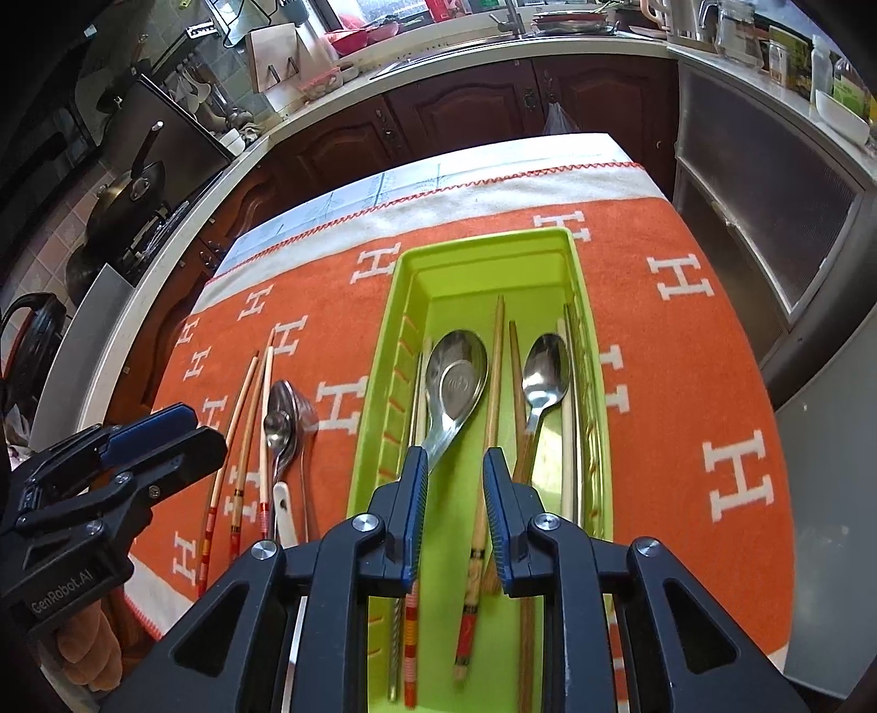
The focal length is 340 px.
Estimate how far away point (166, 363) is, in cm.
45.3
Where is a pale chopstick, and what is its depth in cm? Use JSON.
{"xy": [248, 379], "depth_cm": 28.2}
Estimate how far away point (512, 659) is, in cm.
12.5
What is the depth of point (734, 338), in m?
0.170
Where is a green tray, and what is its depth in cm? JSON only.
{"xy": [445, 286], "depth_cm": 24.6}
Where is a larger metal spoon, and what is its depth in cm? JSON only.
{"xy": [458, 360], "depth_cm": 20.5}
